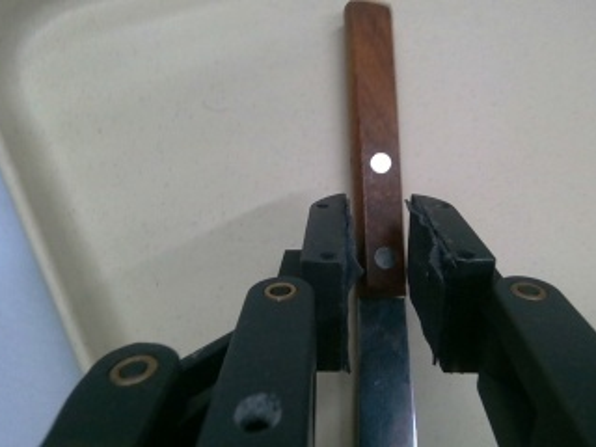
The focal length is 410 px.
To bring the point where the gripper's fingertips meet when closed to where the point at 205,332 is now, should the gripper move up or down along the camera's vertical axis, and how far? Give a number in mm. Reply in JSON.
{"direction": "down", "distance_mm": 26}

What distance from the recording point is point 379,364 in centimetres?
9.3

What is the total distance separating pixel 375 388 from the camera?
0.304 feet

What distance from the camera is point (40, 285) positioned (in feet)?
0.356

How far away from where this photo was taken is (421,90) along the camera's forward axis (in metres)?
0.138

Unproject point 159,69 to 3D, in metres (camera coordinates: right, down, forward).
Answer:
(-0.043, -0.048, 0.130)

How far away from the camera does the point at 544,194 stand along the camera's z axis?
13.0cm

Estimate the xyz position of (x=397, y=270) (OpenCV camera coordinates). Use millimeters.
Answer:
(24, 11, 94)

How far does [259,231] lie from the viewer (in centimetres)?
11.6

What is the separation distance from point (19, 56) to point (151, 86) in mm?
36

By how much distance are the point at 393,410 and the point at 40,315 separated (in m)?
0.090

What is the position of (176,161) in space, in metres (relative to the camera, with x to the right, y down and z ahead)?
(-0.035, -0.018, 0.121)

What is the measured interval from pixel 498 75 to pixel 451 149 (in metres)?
0.040

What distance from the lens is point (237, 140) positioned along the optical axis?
0.409ft

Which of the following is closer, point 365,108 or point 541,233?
point 365,108

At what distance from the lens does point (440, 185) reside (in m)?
0.127

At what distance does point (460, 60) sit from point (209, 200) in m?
0.104

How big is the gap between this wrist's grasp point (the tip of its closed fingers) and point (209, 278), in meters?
0.046

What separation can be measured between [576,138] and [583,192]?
2.2cm

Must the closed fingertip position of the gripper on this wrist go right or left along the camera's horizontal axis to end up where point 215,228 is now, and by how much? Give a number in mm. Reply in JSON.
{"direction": "left", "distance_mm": 44}

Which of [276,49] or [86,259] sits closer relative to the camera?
[86,259]

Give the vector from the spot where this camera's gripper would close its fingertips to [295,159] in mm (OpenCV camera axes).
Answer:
(-21, -22, 15)

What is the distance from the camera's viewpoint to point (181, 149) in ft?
0.401

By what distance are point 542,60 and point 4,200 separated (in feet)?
0.610

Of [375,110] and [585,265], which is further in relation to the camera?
[585,265]
